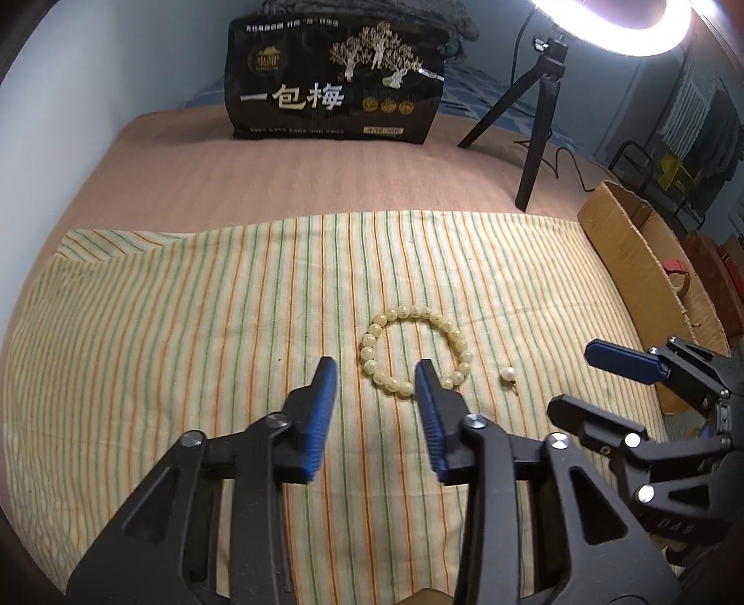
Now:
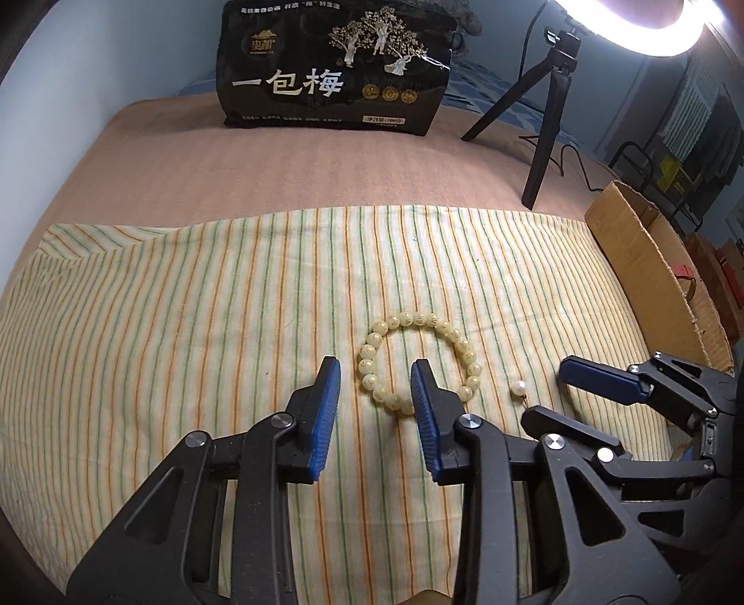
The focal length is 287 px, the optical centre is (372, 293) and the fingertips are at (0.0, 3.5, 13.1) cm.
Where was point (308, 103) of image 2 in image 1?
[312, 116]
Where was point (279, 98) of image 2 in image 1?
[284, 112]
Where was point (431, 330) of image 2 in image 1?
[426, 322]
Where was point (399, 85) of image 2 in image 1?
[396, 98]
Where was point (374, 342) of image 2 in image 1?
[374, 332]
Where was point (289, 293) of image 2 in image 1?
[298, 290]
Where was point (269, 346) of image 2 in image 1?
[281, 336]
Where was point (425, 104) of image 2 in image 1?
[421, 115]
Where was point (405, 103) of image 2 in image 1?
[403, 114]
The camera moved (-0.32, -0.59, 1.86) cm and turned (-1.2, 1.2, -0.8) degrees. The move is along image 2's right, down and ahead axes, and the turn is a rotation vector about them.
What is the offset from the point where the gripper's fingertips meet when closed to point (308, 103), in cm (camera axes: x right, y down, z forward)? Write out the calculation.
Same point in image 1: (312, 116)
Lens distortion: too large to triangulate
Estimated depth ≈ 23.7 cm
Right of the camera ≈ -6.4 cm
Down from the camera ≈ -19.1 cm
From the fingertips = (right, down, depth) - fingertips = (-6.4, -19.1, 23.7) - (0.0, 3.5, 13.1) = (-6.4, -22.6, 10.6) cm
If I closed now, would that point be between the fingertips? no
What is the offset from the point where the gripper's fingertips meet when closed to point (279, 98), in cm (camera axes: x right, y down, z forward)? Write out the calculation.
Same point in image 1: (284, 112)
Lens distortion: too large to triangulate
Estimated depth ≈ 22.6 cm
Right of the camera ≈ -9.3 cm
Down from the camera ≈ -19.4 cm
From the fingertips = (right, down, depth) - fingertips = (-9.3, -19.4, 22.6) - (0.0, 3.5, 13.1) = (-9.3, -22.9, 9.5) cm
If I closed now, would that point be between the fingertips? no
